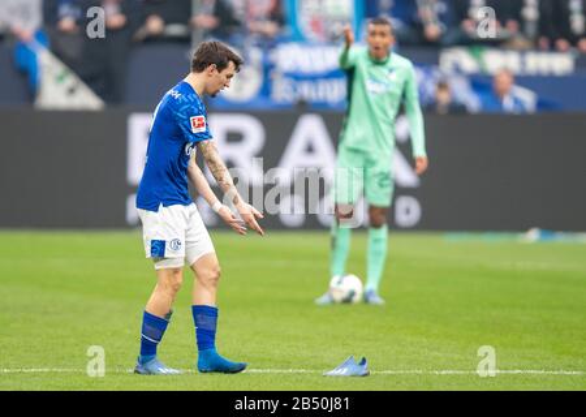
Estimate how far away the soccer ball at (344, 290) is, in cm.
1366.4
